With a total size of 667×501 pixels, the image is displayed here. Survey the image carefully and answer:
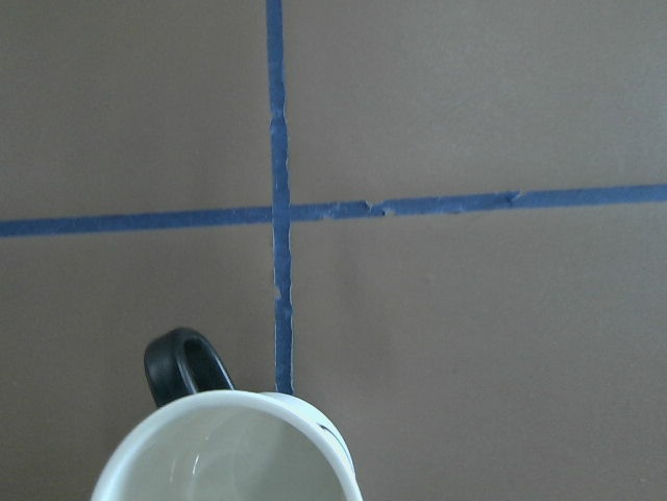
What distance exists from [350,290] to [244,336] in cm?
6.2

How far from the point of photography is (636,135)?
27.5cm

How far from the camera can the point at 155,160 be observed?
0.28 metres

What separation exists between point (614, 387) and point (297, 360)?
16.4cm

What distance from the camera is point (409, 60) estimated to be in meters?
0.29

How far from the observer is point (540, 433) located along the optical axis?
9.62 inches

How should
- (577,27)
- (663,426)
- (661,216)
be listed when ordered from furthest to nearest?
(577,27)
(661,216)
(663,426)

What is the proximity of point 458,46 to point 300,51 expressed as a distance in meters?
0.10

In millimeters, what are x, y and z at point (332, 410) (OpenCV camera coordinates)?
(0, 82, 250)

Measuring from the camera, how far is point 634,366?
24.9cm

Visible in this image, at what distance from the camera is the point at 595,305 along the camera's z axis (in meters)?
0.26

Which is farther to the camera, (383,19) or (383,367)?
(383,19)

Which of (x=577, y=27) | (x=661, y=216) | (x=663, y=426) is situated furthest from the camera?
(x=577, y=27)

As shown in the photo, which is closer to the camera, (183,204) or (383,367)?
(383,367)

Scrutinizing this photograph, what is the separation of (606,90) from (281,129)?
191 mm

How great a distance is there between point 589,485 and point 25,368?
11.76 inches

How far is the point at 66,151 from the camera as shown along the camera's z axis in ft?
0.94

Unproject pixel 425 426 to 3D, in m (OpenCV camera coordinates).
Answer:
(0.047, 0.089, 0.247)

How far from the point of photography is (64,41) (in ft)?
0.99

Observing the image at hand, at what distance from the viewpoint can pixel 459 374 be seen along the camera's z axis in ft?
0.82

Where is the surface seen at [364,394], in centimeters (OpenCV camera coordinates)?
(1.6, 7.3, 25.1)

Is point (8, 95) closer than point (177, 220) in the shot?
No

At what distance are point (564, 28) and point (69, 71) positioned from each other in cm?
30.3
